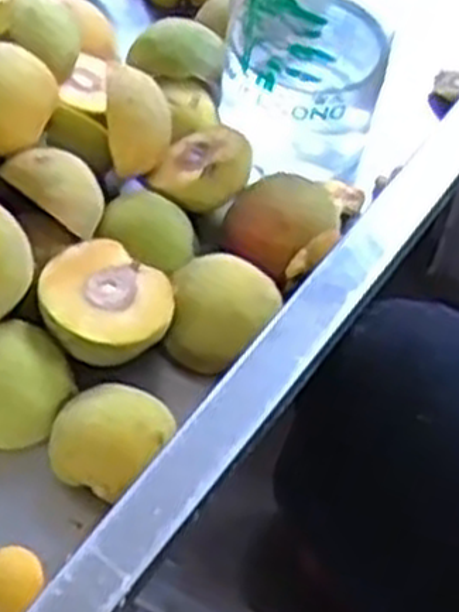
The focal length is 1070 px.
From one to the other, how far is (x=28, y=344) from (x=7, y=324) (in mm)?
15

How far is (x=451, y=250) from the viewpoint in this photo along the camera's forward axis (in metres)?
1.069

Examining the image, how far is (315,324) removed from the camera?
1.627 feet

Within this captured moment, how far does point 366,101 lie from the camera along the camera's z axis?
0.603 metres

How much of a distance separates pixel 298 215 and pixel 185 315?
0.086 meters

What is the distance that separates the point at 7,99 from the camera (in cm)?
53.3

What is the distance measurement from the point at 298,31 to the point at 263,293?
13.2 centimetres

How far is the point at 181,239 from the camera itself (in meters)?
0.568

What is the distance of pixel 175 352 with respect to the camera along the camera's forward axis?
0.542 meters

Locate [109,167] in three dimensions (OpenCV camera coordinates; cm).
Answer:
(-6.5, -7.5, 58.1)

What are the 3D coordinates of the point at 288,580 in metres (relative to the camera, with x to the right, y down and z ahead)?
(0.052, 0.242, 0.947)

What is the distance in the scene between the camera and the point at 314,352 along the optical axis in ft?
1.600

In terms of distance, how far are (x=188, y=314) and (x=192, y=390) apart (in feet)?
0.144

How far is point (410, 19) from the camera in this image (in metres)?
0.941

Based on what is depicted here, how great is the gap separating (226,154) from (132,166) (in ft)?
0.169

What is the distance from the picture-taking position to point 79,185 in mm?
541

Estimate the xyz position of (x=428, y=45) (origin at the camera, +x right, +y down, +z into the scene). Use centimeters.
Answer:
(18.0, -23.5, 97.9)
